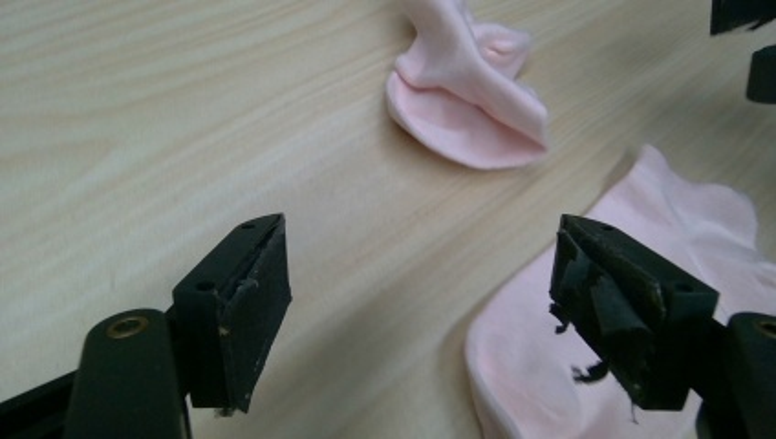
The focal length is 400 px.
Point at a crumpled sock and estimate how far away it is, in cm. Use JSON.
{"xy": [467, 101], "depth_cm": 16.8}
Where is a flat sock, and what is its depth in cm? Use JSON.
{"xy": [696, 224], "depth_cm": 18.7}
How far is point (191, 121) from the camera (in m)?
0.158
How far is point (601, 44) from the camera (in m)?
0.237
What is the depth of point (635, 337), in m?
0.069
